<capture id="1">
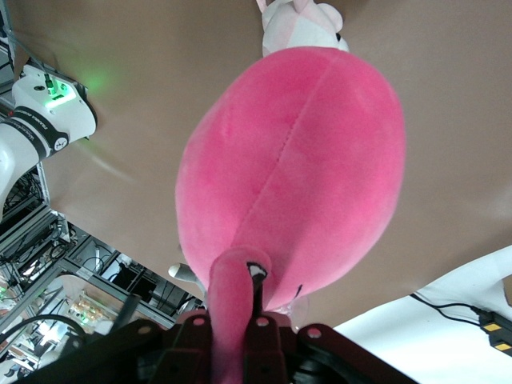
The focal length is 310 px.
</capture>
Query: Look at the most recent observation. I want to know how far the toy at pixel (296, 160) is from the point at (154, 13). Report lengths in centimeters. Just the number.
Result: 55.9
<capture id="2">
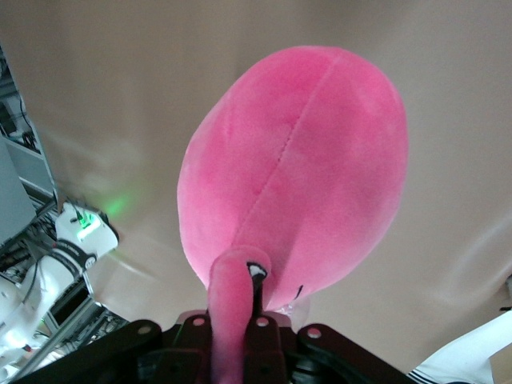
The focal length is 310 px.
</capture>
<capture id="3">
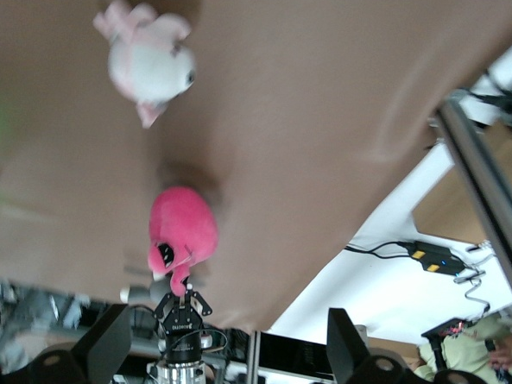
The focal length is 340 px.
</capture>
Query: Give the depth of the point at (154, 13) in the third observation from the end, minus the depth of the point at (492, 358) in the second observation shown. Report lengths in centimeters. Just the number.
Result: -10.1
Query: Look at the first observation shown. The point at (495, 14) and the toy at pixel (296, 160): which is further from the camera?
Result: point at (495, 14)
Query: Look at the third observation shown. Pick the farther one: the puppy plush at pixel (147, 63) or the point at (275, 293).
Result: point at (275, 293)
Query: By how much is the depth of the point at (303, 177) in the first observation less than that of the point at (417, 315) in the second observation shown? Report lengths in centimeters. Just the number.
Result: 51.8
